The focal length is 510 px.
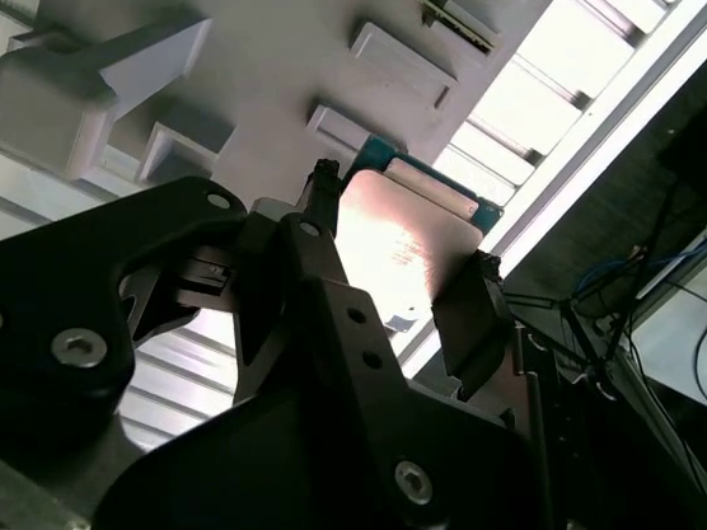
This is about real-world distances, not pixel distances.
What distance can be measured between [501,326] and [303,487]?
7.5cm

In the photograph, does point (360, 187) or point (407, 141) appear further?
point (407, 141)

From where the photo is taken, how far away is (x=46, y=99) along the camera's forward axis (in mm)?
141

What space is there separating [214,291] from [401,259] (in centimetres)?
6.3

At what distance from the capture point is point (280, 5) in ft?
0.829

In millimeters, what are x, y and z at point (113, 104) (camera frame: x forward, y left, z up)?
(151, 71, 48)

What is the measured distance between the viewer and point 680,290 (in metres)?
1.203

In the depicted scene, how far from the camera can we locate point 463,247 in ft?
0.486

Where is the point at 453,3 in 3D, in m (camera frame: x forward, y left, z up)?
(0.230, -0.046, 0.120)

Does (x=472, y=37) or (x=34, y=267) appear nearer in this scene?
(x=34, y=267)

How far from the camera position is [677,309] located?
123.5cm

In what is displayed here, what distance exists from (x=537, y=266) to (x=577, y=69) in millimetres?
1142

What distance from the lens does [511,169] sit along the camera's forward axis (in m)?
0.306

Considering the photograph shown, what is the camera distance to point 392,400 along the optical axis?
0.237 ft

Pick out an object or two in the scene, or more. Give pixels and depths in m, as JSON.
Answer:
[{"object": "fixture", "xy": [274, 43], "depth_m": 0.262}, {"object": "cpu", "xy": [399, 234], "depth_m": 0.148}]

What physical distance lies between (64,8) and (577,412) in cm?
29.4

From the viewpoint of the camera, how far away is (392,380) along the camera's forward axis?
7.6cm

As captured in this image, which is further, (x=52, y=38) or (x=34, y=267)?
(x=52, y=38)
